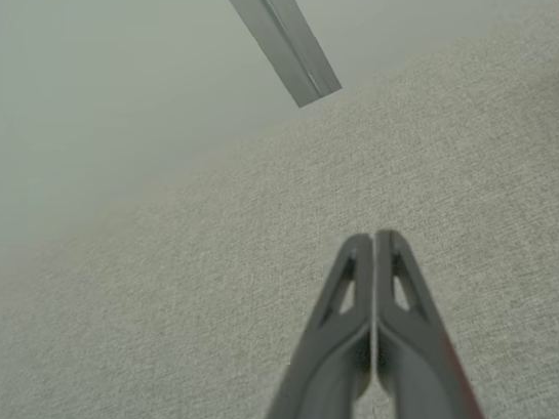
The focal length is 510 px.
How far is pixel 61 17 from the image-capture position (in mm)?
737

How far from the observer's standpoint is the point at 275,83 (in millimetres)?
760

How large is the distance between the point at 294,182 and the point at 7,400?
22.7cm

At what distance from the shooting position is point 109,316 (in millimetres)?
346

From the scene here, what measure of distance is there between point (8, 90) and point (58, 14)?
0.522 feet

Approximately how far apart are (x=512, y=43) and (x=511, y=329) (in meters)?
0.23

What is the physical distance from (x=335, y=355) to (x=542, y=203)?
7.00 inches

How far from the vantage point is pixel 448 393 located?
6.5cm

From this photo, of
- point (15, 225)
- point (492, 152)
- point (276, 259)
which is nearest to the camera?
point (492, 152)

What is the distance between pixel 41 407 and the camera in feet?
1.04

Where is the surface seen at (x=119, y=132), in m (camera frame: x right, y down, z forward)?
(-0.250, -0.121, 0.844)

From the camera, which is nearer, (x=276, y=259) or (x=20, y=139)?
(x=276, y=259)

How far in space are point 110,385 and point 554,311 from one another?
233 mm

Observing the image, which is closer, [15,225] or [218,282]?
[218,282]

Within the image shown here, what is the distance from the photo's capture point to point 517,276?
196 mm

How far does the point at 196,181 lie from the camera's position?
17.35 inches

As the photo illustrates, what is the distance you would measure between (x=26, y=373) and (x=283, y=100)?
528mm

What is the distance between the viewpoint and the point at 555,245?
0.642 ft

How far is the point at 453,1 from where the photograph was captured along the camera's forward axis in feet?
2.15

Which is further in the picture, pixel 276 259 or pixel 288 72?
pixel 288 72

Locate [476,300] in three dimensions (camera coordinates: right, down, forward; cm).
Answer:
(8.0, 3.8, 19.9)

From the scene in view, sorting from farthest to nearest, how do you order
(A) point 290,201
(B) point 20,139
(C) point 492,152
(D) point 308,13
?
(B) point 20,139 > (D) point 308,13 > (A) point 290,201 > (C) point 492,152

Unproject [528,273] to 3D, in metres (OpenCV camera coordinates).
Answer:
(0.101, 0.026, 0.194)
